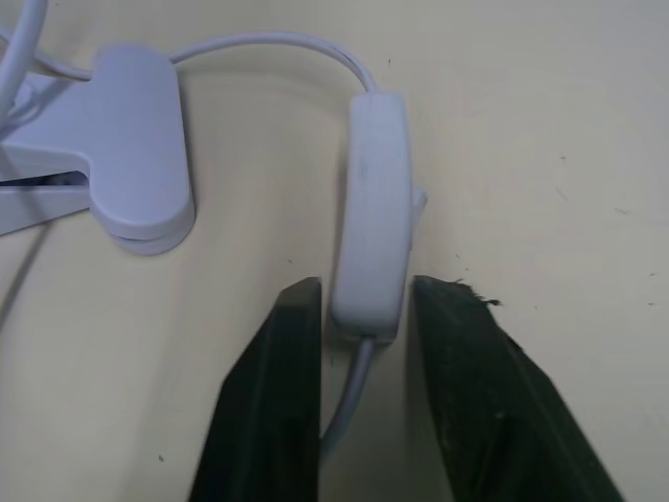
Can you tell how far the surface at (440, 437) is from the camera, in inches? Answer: 3 in.
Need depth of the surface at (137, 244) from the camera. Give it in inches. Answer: 4 in.
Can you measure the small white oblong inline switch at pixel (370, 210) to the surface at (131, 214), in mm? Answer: 61 mm.
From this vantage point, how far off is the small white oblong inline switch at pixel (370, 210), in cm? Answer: 9 cm.
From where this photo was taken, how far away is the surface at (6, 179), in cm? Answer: 11 cm.
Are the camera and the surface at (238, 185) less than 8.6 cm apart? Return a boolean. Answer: False
